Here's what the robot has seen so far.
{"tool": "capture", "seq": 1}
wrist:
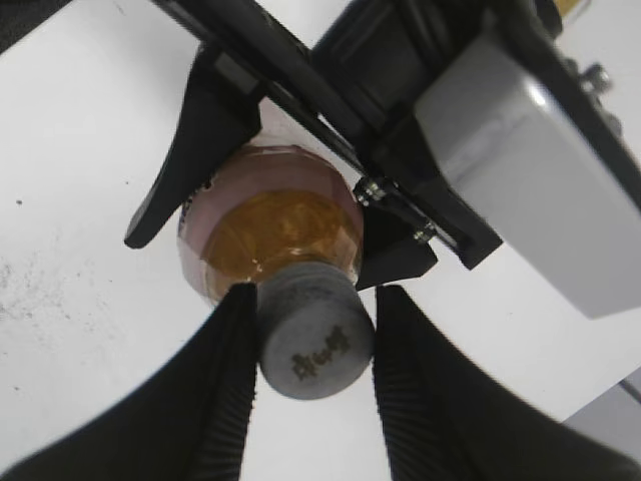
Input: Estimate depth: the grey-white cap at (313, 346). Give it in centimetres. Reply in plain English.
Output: I'd say 10.6 cm.
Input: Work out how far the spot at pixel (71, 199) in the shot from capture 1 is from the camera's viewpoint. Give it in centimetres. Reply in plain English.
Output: Its depth is about 29.3 cm.
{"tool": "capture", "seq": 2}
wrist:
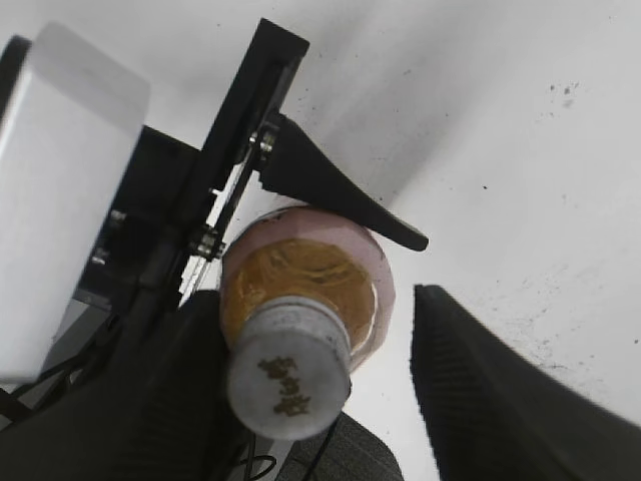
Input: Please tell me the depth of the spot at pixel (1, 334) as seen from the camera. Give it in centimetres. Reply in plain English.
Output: 9.2 cm.
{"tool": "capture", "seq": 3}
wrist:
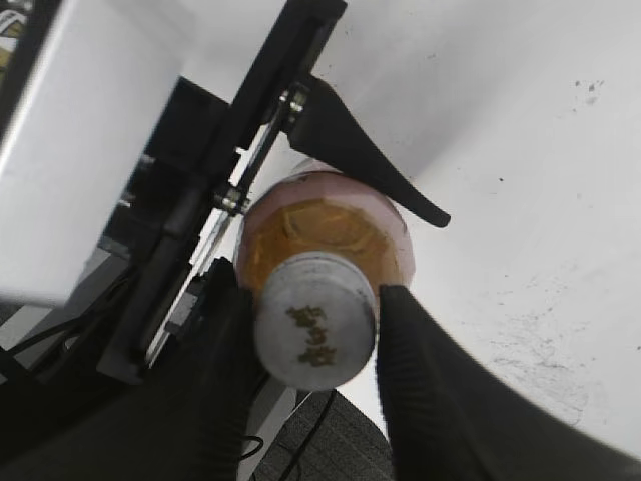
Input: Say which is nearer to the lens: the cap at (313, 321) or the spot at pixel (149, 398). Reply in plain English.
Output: Pretty sure it's the spot at pixel (149, 398).
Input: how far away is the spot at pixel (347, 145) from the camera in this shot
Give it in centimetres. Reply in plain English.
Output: 16.1 cm.
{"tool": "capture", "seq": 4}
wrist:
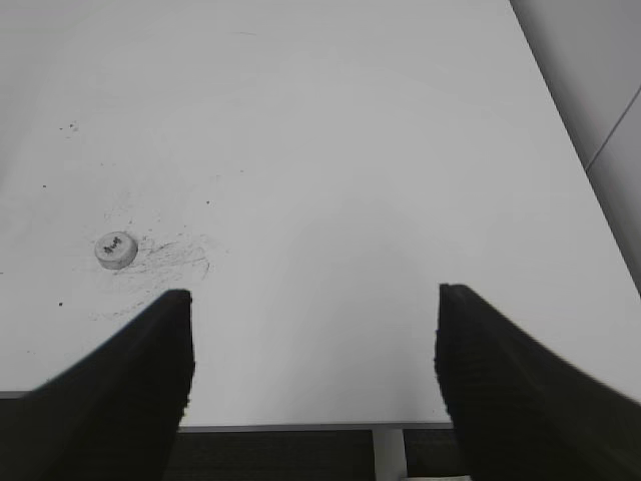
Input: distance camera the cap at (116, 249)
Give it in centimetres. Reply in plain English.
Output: About 38.2 cm.
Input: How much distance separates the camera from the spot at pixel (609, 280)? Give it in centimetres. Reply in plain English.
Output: Approximately 38.6 cm.
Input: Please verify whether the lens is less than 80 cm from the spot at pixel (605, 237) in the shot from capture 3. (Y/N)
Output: Y
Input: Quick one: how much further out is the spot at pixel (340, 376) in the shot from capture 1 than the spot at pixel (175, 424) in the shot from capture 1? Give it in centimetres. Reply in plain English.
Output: Looks like 4.2 cm.
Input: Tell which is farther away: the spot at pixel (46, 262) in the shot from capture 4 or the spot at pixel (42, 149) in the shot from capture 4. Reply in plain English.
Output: the spot at pixel (42, 149) in the shot from capture 4
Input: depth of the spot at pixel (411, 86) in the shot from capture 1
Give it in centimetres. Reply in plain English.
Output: It's roughly 12.3 cm from the lens.
